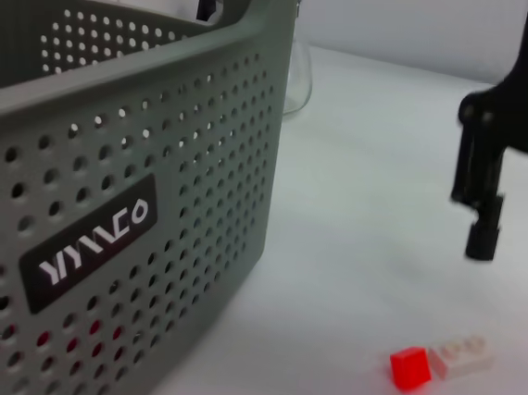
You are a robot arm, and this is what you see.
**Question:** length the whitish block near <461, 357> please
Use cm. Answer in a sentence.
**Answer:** The actual length of the whitish block near <461, 357> is close to 3.3 cm.

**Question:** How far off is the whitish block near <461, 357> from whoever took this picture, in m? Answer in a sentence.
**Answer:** From where the picture was taken, the whitish block near <461, 357> is about 0.286 m away.

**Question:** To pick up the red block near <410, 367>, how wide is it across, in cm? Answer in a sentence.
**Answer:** Edge to edge, the red block near <410, 367> spans 1.8 cm.

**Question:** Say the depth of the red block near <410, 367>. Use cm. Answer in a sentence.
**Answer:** The red block near <410, 367> is at a depth of 27.4 cm.

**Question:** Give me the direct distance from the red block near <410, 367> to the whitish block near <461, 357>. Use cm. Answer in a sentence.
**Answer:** In the real scene, the red block near <410, 367> and the whitish block near <461, 357> are separated by 3.1 cm, point to point.

